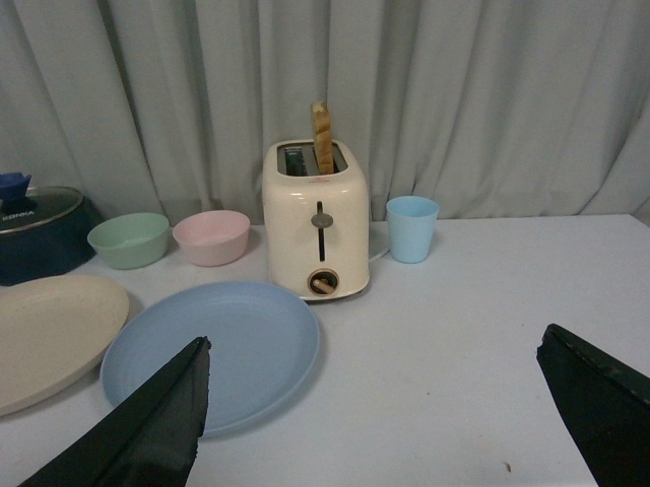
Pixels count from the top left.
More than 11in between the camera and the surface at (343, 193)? Yes
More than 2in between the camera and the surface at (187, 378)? Yes
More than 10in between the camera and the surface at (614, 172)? Yes
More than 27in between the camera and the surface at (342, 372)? No
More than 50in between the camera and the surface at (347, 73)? No
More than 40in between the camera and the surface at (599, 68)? No
